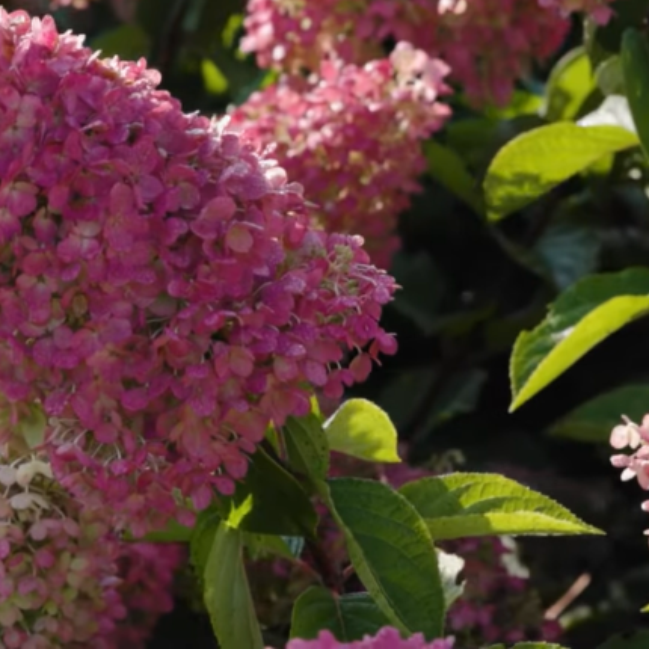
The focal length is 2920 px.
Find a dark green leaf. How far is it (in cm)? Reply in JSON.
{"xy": [488, 509], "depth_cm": 105.1}
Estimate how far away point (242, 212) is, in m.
0.972
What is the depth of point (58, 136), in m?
0.964
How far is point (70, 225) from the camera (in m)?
0.966
